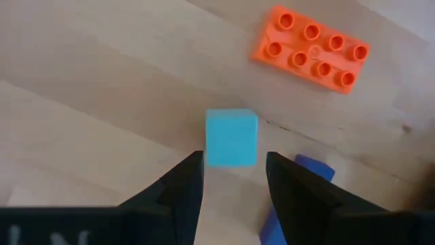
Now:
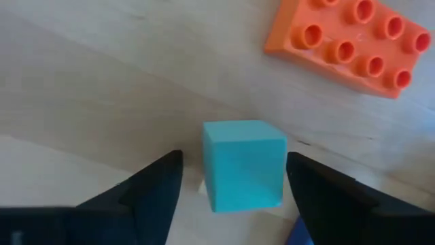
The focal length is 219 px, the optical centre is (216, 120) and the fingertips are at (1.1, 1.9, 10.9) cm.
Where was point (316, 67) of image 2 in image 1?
[281, 70]
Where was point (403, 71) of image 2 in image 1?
[347, 73]
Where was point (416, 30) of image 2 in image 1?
[355, 45]
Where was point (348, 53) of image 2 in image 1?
[304, 60]
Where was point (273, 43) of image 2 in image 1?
[252, 54]
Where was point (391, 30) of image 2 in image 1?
[336, 44]
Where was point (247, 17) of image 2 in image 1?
[236, 36]
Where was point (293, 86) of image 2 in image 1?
[271, 84]
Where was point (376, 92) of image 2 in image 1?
[330, 89]
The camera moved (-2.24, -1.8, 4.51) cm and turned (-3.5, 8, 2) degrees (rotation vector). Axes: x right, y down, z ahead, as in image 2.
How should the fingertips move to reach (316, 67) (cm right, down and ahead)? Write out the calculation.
Same point in image 1: (281, 70)
Lens distortion: small
Corrected for the turn = (281, 70) rotated by (3.5, -8, -2) degrees = (248, 56)
Disparity in x = 248 - 316 = -68 px
Pixels from centre = 248 - 216 = 32 px
Depth = (focal length * move right - pixels from centre * move ahead) / disparity = (219 * (-2.24) - 32 * 4.51) / (-68) = (-490.56 - 144.32) / (-68) = -634.88 / (-68) = 9.3 cm
Right of the camera = (x - centre x) * depth / focal length = (316 - 216) * 9.3 / 219 = 4.2 cm
Down from the camera = (y - centre y) * depth / focal length = (67 - 120) * 9.3 / 219 = -2.3 cm
From the fingertips = (right, down, depth) - fingertips = (4.2, -2.3, 9.3) - (1.1, 1.9, 10.9) = (3.1, -4.2, -1.6) cm
Would the fingertips close on that exact spot? no
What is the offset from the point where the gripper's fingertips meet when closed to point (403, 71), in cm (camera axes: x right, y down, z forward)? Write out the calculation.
Same point in image 1: (347, 73)
Lens distortion: small
Corrected for the turn = (347, 73) rotated by (3.5, -8, -2) degrees = (308, 59)
Disparity in x = 308 - 403 = -95 px
Pixels from centre = 308 - 216 = 92 px
Depth = (focal length * move right - pixels from centre * move ahead) / disparity = (219 * (-2.24) - 92 * 4.51) / (-95) = (-490.56 - 414.92) / (-95) = -905.48 / (-95) = 9.5 cm
Right of the camera ~ 8.3 cm
Down from the camera ~ -2.1 cm
From the fingertips = (right, down, depth) - fingertips = (8.3, -2.1, 9.5) - (1.1, 1.9, 10.9) = (7.2, -4.0, -1.4) cm
Would the fingertips close on that exact spot? no
